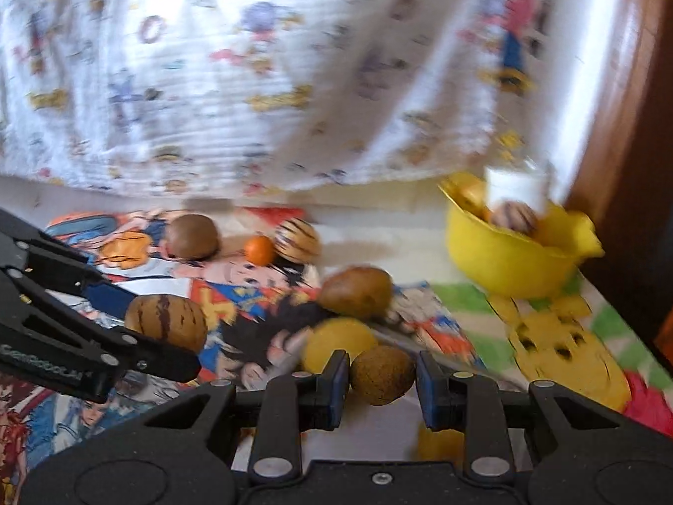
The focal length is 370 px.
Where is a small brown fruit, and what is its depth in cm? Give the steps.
Position in the image: (382, 373)
Endpoints: (360, 395), (404, 352)
Size in the image = √((404 - 360)² + (395 - 352)²) = 62 px
True size ≈ 2.5 cm
Depth = focal length · true size / size in the image = 370 · 2.5 / 62 = 14.9 cm
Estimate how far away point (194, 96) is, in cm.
33.0
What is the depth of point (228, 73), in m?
0.328
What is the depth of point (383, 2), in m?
0.333
